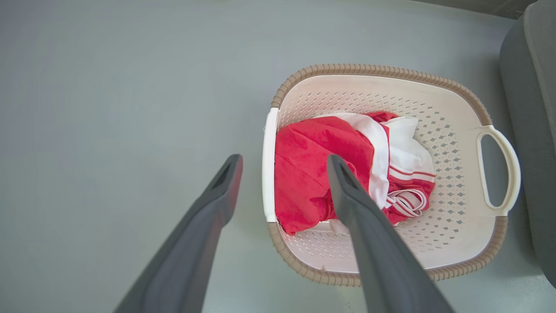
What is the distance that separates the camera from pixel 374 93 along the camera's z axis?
0.928 ft

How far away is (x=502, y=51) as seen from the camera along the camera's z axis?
1.237ft

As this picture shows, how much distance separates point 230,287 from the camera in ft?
0.97

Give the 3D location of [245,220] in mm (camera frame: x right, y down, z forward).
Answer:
(-47, 106, 316)

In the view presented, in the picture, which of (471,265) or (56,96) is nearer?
(471,265)

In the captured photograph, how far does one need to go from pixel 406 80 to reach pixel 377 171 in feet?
0.40

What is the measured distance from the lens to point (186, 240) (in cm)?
6.2

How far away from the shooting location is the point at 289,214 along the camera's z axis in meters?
0.26

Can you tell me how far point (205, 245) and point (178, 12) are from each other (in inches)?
16.39

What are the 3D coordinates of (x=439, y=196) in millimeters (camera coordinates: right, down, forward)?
(233, 67, 298)

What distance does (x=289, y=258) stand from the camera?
18.6cm

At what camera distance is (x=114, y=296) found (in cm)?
27.0

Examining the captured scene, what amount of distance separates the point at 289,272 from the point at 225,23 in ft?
1.37

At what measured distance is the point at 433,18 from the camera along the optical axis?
1.451ft

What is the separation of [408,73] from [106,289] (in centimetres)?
47.4

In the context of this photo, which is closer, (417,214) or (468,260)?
(468,260)

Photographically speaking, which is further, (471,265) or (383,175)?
(383,175)

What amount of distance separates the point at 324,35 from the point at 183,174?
1.125ft

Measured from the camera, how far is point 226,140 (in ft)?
1.09

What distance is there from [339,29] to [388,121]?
209 mm

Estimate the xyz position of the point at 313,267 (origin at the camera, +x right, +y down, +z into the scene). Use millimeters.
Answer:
(33, 106, 190)
